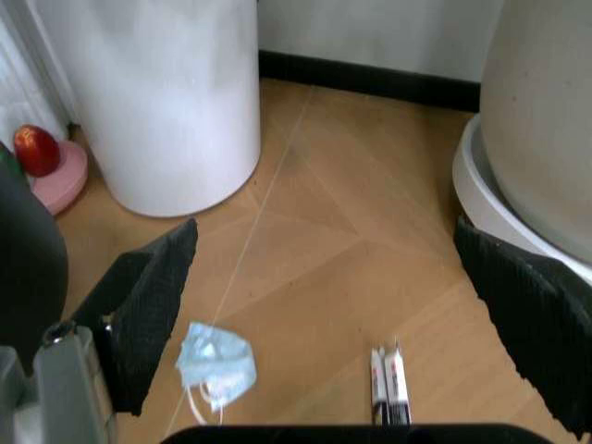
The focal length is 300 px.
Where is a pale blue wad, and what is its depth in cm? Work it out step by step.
Position in the image: (217, 365)
Opposite edges: (180, 377), (254, 359)
Span in pixels = sqrt((254 - 180)^2 + (377 - 359)^2) = 76 px
True span ≈ 10.7 cm
Depth = focal length * true span / span in pixels = 300 * 10.7 / 76 = 42.2 cm
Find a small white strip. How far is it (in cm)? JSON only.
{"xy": [389, 387], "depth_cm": 37.4}
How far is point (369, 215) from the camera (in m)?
0.59
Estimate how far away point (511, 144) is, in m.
0.42
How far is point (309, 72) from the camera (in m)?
0.88
